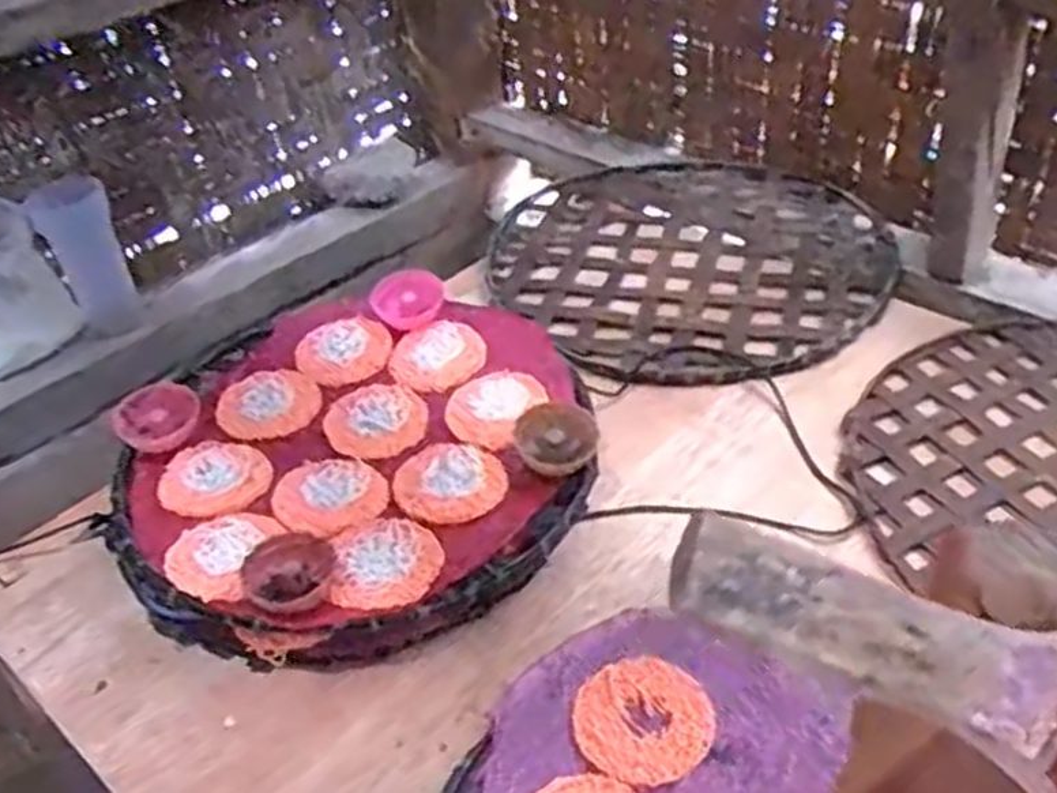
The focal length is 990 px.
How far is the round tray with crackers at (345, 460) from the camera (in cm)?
76.6
